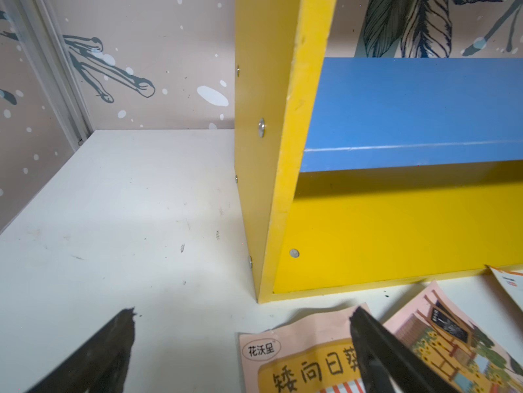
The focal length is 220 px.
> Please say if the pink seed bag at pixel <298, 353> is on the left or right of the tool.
right
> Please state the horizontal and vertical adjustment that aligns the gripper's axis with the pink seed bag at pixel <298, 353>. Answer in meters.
0.042 to the right / 0.084 down
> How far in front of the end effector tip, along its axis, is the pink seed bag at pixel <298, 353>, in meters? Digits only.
0.032
